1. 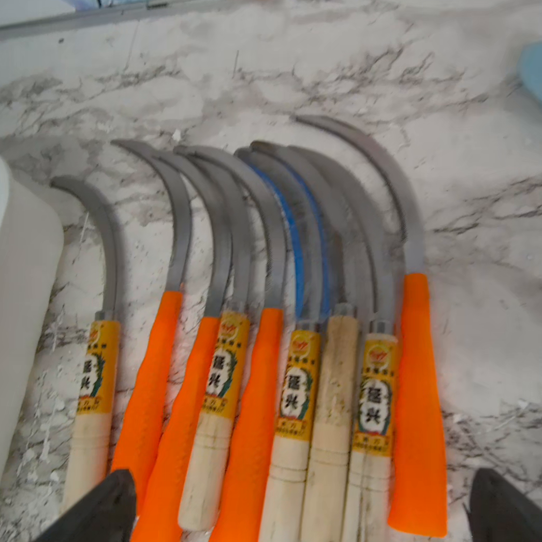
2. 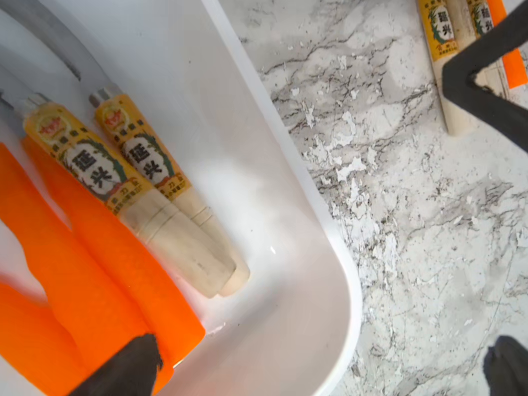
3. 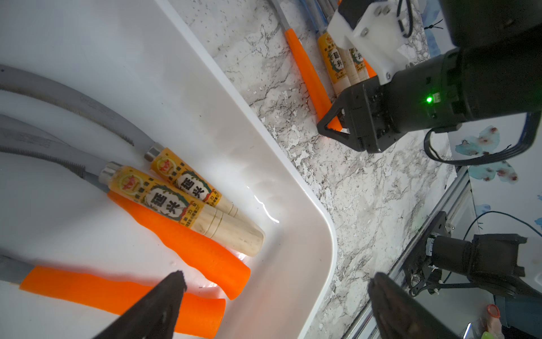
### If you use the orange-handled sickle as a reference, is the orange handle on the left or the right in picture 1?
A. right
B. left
B. left

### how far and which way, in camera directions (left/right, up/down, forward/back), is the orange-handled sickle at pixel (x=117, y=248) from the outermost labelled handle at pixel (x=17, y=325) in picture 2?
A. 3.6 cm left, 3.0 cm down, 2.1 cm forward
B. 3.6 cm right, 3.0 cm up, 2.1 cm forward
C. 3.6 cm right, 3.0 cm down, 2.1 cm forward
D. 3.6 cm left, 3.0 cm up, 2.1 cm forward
B. 3.6 cm right, 3.0 cm up, 2.1 cm forward

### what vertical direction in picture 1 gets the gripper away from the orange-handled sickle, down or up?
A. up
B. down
A. up

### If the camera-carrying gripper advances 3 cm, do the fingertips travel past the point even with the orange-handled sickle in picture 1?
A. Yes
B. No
B. No

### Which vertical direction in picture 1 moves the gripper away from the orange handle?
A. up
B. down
A. up

